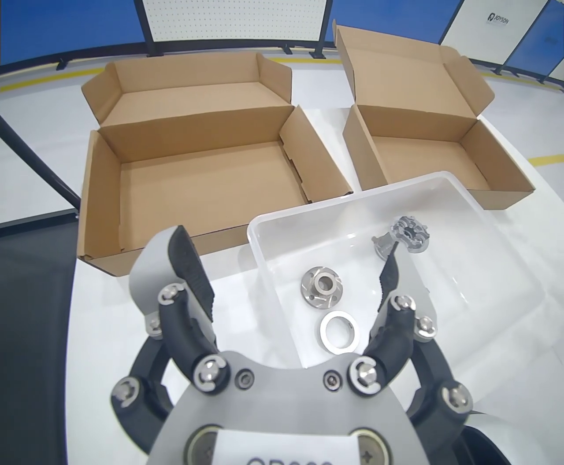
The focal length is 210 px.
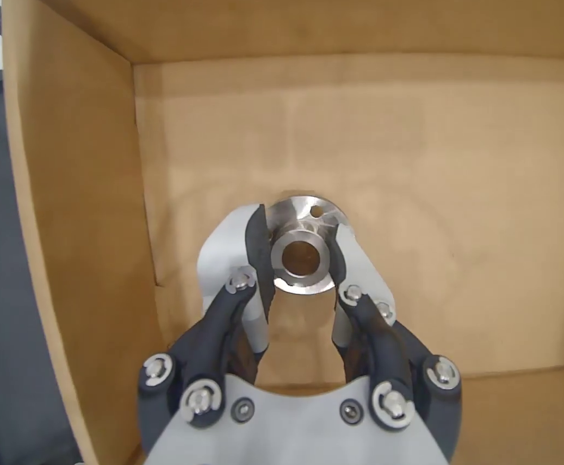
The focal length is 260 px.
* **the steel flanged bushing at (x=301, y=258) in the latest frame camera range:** 0.135 m
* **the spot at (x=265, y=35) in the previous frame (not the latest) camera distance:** 1.530 m
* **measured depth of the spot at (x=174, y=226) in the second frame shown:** 0.162 m
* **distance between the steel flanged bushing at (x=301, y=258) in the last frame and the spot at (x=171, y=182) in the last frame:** 0.091 m
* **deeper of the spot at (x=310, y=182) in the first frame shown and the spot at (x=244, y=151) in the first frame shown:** the spot at (x=244, y=151) in the first frame shown
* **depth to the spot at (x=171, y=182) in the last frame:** 0.157 m
